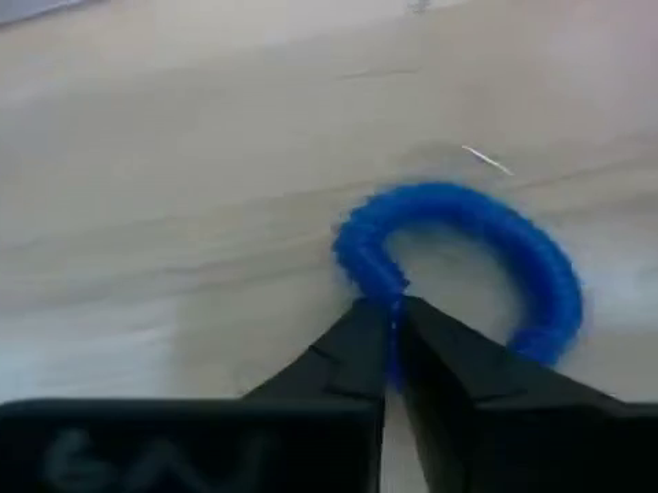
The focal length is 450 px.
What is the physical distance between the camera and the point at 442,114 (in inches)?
5.01

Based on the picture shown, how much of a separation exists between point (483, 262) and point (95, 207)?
0.370 feet

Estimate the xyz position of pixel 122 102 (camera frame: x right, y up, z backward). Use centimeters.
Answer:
(-6.2, 4.3, -13.3)

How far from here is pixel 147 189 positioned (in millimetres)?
130

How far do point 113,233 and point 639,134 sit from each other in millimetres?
154

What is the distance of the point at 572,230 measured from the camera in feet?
0.402

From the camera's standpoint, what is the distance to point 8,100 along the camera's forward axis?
0.442 feet

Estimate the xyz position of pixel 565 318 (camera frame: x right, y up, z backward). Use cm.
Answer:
(6.0, -1.8, -11.1)

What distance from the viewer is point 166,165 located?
0.428 feet

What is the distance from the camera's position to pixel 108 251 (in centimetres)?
13.0

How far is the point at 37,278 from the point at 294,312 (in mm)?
76

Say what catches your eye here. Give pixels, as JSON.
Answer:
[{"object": "fuzzy blue fabric ring", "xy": [465, 267]}]

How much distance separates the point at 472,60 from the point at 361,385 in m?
0.106

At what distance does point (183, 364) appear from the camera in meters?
0.126

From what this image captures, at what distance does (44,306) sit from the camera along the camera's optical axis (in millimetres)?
130
